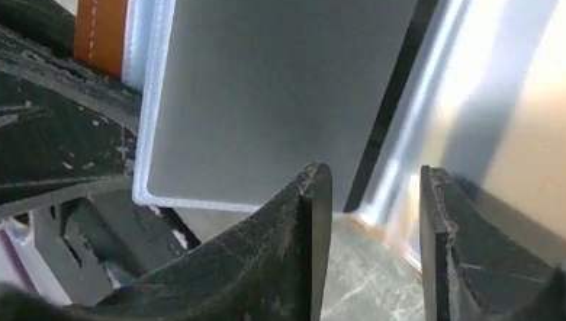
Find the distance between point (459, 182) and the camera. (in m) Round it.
0.14 m
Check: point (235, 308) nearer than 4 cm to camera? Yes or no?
no
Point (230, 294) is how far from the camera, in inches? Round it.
3 in
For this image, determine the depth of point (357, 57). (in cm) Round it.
14 cm
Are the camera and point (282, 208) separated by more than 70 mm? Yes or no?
yes
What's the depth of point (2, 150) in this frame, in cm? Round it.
16 cm
